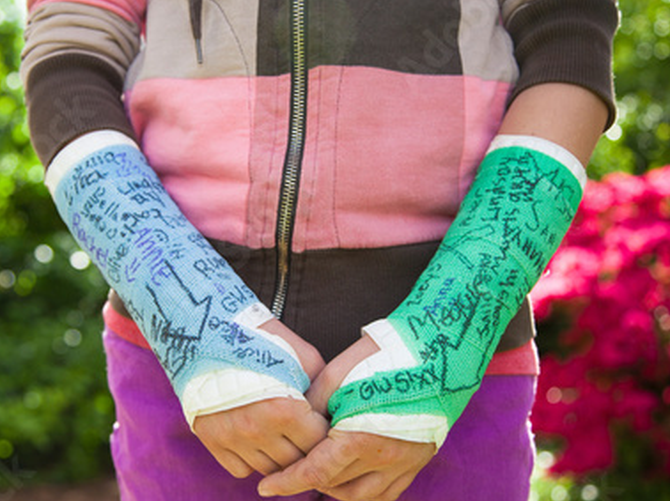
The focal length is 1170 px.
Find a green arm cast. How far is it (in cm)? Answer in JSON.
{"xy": [463, 296], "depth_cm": 68.8}
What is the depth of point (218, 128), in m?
0.750
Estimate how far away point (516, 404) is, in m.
0.756
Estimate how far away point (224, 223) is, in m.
0.753
